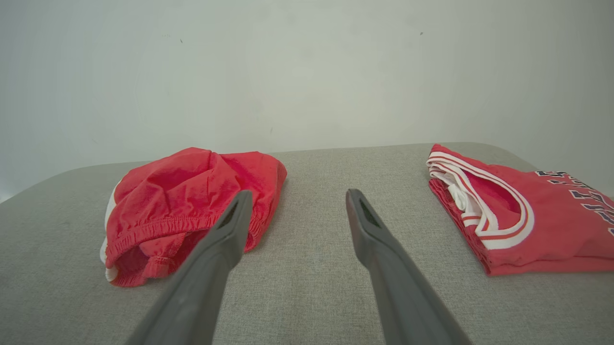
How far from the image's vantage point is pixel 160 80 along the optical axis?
0.61 metres

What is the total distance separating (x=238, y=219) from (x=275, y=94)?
578 millimetres

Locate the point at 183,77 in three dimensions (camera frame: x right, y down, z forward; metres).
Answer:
(-0.318, -0.292, 0.603)

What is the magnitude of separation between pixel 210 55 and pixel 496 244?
66.6 cm

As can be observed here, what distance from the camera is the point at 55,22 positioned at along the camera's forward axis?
1.823 ft

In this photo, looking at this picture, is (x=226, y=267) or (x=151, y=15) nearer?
(x=226, y=267)

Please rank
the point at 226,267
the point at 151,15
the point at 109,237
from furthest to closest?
the point at 151,15
the point at 109,237
the point at 226,267

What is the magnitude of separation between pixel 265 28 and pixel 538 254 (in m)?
0.62

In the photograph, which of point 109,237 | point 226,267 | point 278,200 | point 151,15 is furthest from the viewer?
point 151,15

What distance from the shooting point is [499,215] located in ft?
0.71

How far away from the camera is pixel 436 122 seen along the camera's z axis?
0.61m

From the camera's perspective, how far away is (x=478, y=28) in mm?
500

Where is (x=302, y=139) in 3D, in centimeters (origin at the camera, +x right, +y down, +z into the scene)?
(-1.1, -14.2, 65.9)

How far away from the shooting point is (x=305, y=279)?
0.714 feet

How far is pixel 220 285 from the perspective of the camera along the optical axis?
0.241 ft

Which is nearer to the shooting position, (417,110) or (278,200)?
(278,200)

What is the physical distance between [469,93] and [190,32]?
695 millimetres

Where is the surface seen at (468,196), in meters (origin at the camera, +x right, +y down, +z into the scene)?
(0.176, 0.007, 0.251)

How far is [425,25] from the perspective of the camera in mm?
507

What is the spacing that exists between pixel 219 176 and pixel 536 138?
2.630 ft

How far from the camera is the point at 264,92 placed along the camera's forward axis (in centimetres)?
60.6

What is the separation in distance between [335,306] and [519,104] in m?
0.70

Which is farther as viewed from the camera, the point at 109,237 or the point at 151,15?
the point at 151,15
